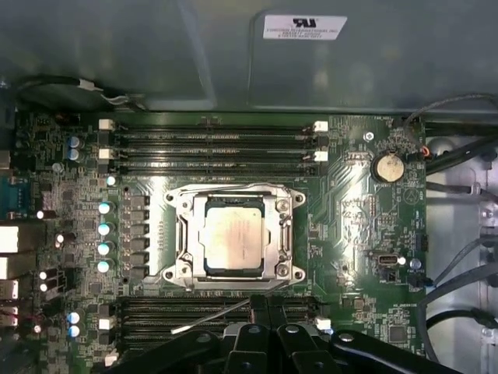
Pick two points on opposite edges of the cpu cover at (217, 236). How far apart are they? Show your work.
Actual size: about 8.2 cm
Opposite edges: (177, 236), (292, 236)
Apparent size = 292 - 177 = 115 px
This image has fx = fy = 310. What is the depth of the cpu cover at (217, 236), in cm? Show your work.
Distance from the camera = focal length * actual size / apparent size = 310 * 8.2 / 115 = 22.1 cm
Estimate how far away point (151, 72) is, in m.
0.170
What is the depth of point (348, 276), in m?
0.227
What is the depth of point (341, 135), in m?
0.229
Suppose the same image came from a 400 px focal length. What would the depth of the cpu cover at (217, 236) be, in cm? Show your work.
Distance from the camera = focal length * actual size / apparent size = 400 * 8.2 / 115 = 28.5 cm
